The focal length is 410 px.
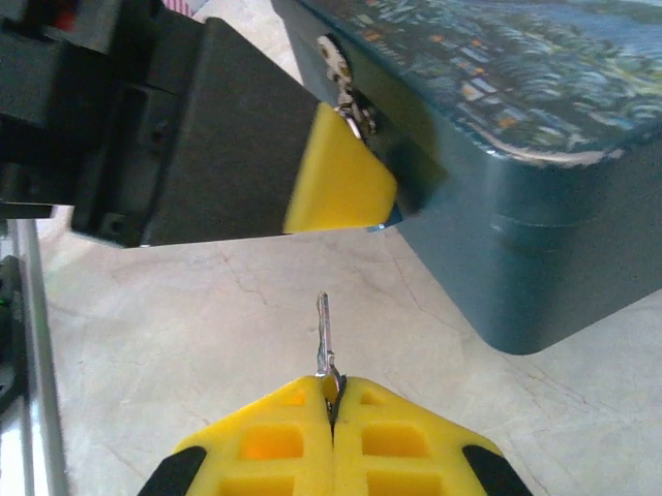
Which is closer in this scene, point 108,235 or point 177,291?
point 108,235

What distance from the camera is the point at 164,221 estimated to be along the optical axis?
9.9cm

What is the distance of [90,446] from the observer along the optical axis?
0.24 meters

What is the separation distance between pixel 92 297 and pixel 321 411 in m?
0.31

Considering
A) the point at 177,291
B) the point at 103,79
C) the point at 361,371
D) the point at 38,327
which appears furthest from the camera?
the point at 38,327

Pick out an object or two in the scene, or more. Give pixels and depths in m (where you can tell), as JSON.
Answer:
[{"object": "marbled desk", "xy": [187, 352], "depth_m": 0.235}, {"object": "key", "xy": [326, 336]}, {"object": "tin", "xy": [517, 207]}]

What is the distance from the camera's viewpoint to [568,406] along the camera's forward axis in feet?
0.44

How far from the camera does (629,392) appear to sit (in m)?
0.13

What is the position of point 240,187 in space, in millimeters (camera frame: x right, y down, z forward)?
(-21, -15, 100)

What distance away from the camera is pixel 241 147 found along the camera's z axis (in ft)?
0.33

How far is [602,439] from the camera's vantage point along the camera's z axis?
0.12m

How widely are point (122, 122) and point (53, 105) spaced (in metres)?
0.02

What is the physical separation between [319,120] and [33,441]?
292 millimetres

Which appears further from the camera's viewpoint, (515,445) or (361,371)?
(361,371)

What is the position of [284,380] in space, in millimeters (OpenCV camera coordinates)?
(-20, 63, 194)

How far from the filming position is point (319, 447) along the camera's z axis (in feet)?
0.21

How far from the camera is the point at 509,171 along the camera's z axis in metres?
0.07

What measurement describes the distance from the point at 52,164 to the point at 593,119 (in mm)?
114
